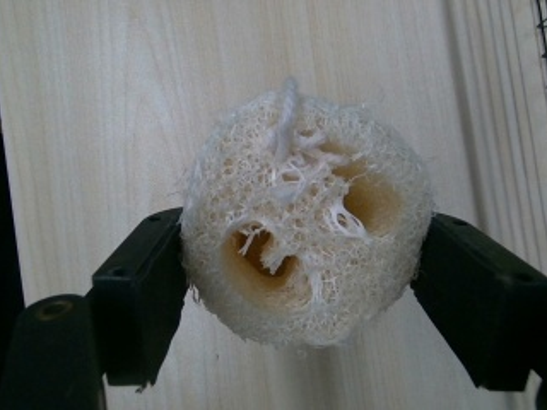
the point at (382, 166) ↔ the sponge seen at (305, 226) distance: 2.1 centimeters
the sponge seen at (305, 226) distance from viewpoint: 8.0 centimeters
lens-to-point at (399, 197) distance: 8.3 centimeters
depth to the point at (489, 29): 16.5 centimeters
closer to viewer the point at (388, 161) vs the point at (45, 135): the point at (388, 161)
